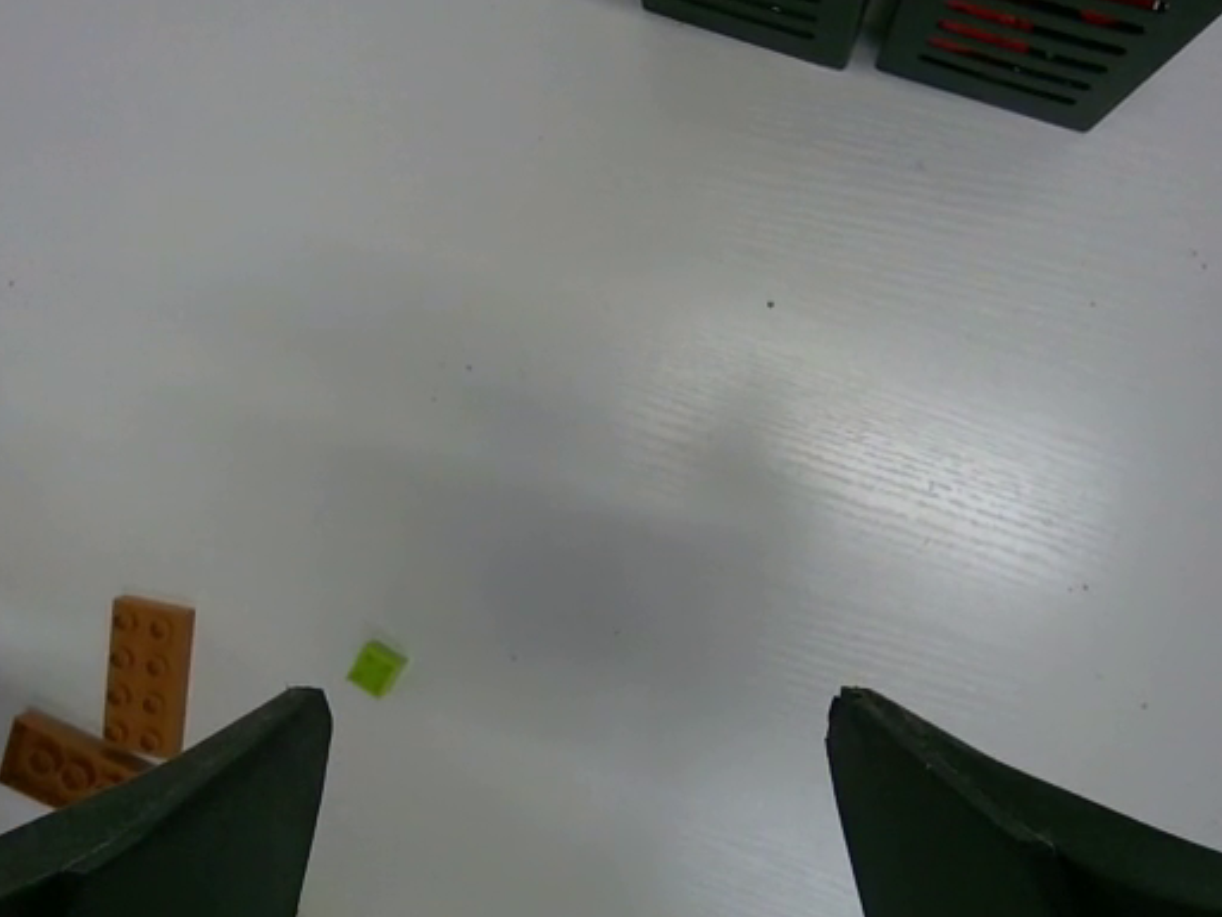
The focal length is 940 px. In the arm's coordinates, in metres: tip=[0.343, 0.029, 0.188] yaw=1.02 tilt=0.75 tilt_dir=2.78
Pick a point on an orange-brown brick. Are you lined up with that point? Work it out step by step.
Orange-brown brick: pixel (151, 629)
Going straight down, the gripper lands at: (674, 560)
Error right in the image ≈ -0.208 m
Error up in the image ≈ -0.029 m
Image right, in the arm's axes = (cos(yaw), sin(yaw)) = (cos(1.02), sin(1.02)) = (0.523, 0.852)
Image up, in the arm's axes = (-sin(yaw), cos(yaw)) = (-0.852, 0.523)
Move = error right × image right + error up × image up = -0.208 × (0.523, 0.852) + (-0.029) × (-0.852, 0.523) = (-0.084, -0.192) m
Goal = tip + move = (0.343, 0.029) + (-0.084, -0.192) = (0.259, -0.163) m
Distance to move = √((-0.084)² + (-0.192)²) = 0.210 m
Lined up (within 0.02 m)? 0.210 ≥ 0.02, so no
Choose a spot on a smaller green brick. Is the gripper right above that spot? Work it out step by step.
Smaller green brick: pixel (377, 665)
Going straight down, the gripper lands at: (674, 560)
Error right in the image ≈ -0.114 m
Error up in the image ≈ -0.042 m
Image right, in the arm's axes = (cos(yaw), sin(yaw)) = (cos(1.02), sin(1.02)) = (0.523, 0.852)
Image up, in the arm's axes = (-sin(yaw), cos(yaw)) = (-0.852, 0.523)
Move = error right × image right + error up × image up = -0.114 × (0.523, 0.852) + (-0.042) × (-0.852, 0.523) = (-0.024, -0.119) m
Goal = tip + move = (0.343, 0.029) + (-0.024, -0.119) = (0.319, -0.090) m
Distance to move = √((-0.024)² + (-0.119)²) = 0.121 m
Lined up (within 0.02 m)? 0.121 ≥ 0.02, so no
